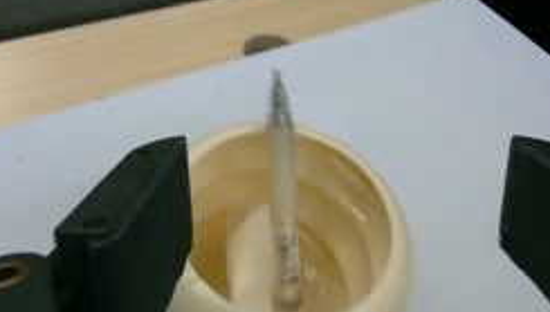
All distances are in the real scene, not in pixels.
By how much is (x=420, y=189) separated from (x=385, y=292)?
0.173 metres

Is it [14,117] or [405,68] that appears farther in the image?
[405,68]

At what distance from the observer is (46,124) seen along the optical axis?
0.984 ft

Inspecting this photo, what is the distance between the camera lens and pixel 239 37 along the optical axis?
42.0cm

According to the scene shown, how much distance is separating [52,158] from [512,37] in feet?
1.377

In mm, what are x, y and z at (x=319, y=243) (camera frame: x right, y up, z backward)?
(21, -39, -221)

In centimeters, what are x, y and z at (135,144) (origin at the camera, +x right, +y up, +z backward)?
(-8.4, 0.7, -30.4)

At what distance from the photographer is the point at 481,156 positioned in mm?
352

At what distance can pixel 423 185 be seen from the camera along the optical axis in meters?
0.325

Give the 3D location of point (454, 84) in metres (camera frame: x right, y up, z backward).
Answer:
(0.152, 0.061, -0.400)

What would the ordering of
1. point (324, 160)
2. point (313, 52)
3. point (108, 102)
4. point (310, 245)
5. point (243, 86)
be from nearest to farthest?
point (324, 160) < point (310, 245) < point (108, 102) < point (243, 86) < point (313, 52)

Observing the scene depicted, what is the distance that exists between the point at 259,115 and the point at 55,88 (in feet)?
0.470

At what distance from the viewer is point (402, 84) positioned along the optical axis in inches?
15.26

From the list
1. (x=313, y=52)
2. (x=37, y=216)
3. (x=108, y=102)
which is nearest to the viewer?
(x=37, y=216)

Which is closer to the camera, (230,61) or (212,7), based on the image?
(230,61)

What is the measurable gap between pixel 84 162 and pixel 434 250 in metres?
0.214

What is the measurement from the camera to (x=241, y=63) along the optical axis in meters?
0.368

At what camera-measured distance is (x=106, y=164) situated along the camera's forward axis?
291mm

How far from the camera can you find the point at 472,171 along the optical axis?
0.341 metres

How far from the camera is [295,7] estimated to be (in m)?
0.462

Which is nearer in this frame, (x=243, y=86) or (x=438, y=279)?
(x=438, y=279)

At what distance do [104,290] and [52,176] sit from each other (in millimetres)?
233

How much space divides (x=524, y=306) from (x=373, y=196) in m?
0.158
